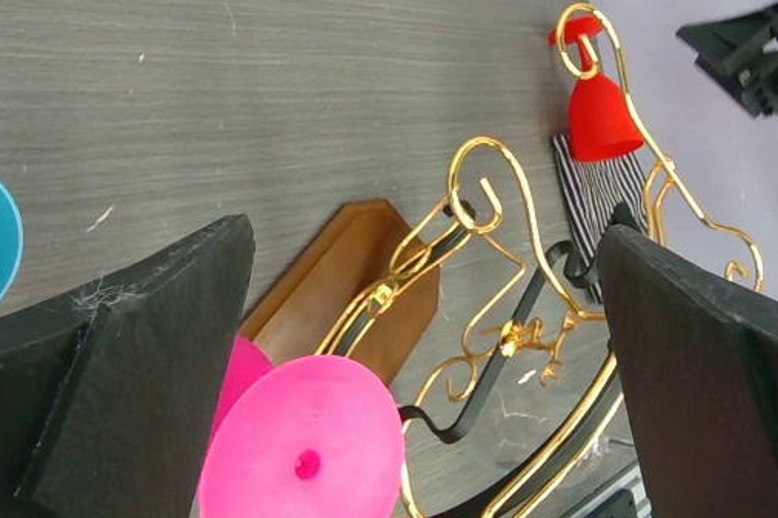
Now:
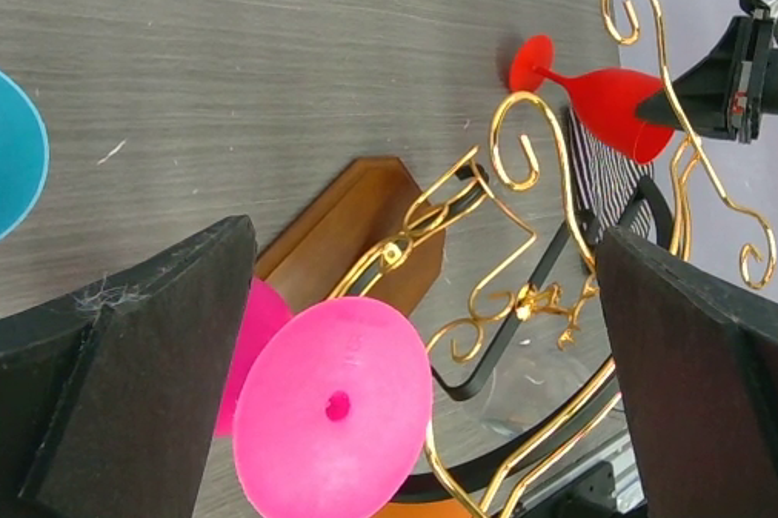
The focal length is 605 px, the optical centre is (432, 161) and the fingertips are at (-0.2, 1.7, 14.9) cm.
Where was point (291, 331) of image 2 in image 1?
[256, 392]
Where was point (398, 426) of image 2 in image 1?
[370, 480]
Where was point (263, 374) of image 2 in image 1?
[229, 439]
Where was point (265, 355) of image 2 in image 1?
[232, 416]
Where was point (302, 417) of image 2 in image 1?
[271, 478]
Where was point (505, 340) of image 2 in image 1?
[491, 378]
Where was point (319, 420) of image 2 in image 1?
[288, 480]
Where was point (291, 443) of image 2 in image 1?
[261, 506]
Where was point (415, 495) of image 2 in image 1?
out of view
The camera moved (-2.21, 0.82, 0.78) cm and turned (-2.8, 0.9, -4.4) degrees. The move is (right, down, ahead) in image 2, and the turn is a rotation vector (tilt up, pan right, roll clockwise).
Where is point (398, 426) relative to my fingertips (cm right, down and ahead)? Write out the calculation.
Match in image 1: (370, 480)
Lens distortion: small
With the camera's turn undone = (370, 480) rotated by (2.8, -0.9, 4.4) degrees = (339, 438)
Shift in x = 339 − 398 = -59 px
Pixels from centre = 339 − 432 = -93 px
Depth = (focal length × move right − pixels from centre × move ahead) / shift = (605 × (-2.21) − (-93) × 0.78) / (-59) = (-1337.05 − (-72.54)) / (-59) = -1264.51 / (-59) = 21.4 cm
Right of the camera = (x − centre x) × depth / focal length = (398 − 432) × 21.4 / 605 = -1.2 cm
Down from the camera = (y − centre y) × depth / focal length = (426 − 161) × 21.4 / 605 = 9.4 cm
Offset = (right, down, depth) − fingertips = (-1.2, 9.4, 21.4) − (-0.2, 1.7, 14.9) = (-1.0, 7.7, 6.5) cm
Between the fingers? no
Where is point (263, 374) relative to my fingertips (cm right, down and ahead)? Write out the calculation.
Match in image 1: (229, 439)
Lens distortion: small
With the camera's turn undone = (229, 439) rotated by (2.8, -0.9, 4.4) degrees = (203, 389)
Shift in x = 203 − 263 = -60 px
Pixels from centre = 203 − 432 = -229 px
Depth = (focal length × move right − pixels from centre × move ahead) / shift = (605 × (-2.21) − (-229) × 0.78) / (-60) = (-1337.05 − (-178.62)) / (-60) = -1158.43 / (-60) = 19.3 cm
Right of the camera = (x − centre x) × depth / focal length = (263 − 432) × 19.3 / 605 = -5.4 cm
Down from the camera = (y − centre y) × depth / focal length = (374 − 161) × 19.3 / 605 = 6.8 cm
Offset = (right, down, depth) − fingertips = (-5.4, 6.8, 19.3) − (-0.2, 1.7, 14.9) = (-5.2, 5.1, 4.4) cm
Between the fingers? no
